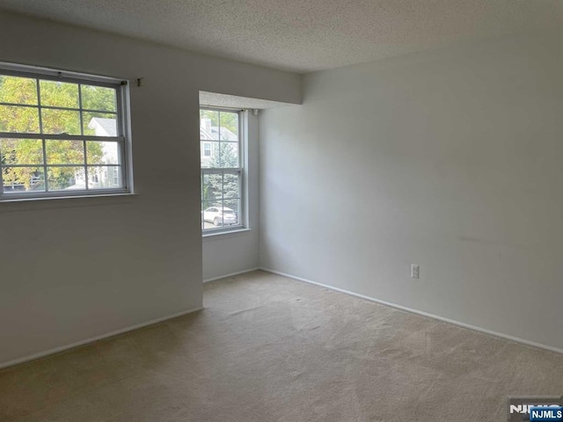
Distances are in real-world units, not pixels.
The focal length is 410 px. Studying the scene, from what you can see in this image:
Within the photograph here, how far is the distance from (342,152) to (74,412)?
10.5 ft

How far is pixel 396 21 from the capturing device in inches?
112

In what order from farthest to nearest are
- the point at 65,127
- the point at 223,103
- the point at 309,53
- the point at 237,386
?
the point at 223,103
the point at 309,53
the point at 65,127
the point at 237,386

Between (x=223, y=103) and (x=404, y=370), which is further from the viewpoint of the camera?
(x=223, y=103)

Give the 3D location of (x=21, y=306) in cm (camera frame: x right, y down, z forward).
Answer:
(-183, 67, 292)

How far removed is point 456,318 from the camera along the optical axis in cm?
360

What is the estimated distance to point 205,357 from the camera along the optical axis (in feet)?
9.78

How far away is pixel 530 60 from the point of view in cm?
305

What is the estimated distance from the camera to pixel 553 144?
2980 mm

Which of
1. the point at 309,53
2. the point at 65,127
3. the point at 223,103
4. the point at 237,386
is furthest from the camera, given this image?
the point at 223,103

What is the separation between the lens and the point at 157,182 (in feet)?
11.7

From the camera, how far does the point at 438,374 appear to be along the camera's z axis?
8.97 ft

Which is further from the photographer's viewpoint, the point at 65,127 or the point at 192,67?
the point at 192,67

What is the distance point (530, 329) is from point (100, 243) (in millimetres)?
3408

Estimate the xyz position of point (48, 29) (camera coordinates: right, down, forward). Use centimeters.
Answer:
(-162, -127, 289)

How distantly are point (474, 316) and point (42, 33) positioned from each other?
395 centimetres

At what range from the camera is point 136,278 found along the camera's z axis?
3512 mm

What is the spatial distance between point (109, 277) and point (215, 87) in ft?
6.39

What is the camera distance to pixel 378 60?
3928mm

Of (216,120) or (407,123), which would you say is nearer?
(407,123)

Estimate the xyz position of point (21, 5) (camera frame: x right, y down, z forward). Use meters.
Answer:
(-1.64, -1.29, 2.61)

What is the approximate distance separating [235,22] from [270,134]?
222 cm

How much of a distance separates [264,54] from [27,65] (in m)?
1.91
